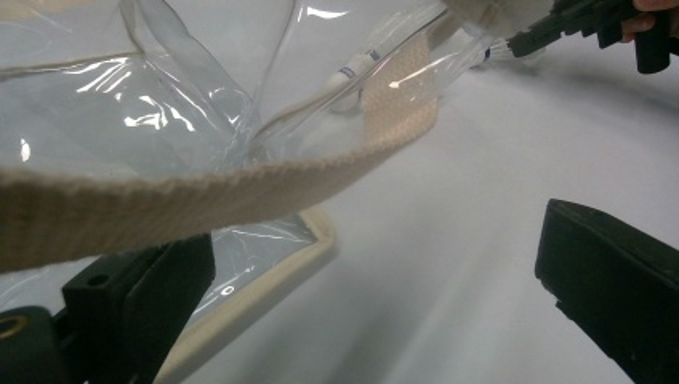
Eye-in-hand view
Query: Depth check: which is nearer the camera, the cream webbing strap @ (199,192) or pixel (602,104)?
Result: the cream webbing strap @ (199,192)
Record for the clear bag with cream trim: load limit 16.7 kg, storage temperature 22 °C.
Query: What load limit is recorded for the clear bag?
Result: The recorded load limit is 16.7 kg.
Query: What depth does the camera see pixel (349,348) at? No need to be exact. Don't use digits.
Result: six inches
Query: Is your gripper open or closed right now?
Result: My gripper is open, with its two dark jaws spread apart.
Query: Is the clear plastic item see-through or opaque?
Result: It is see-through.
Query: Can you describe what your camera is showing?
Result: A clear plastic bag with cream trim and a cream woven strap lies on a white surface between my dark jaws, with another dark gripper and part of a hand at the top right.
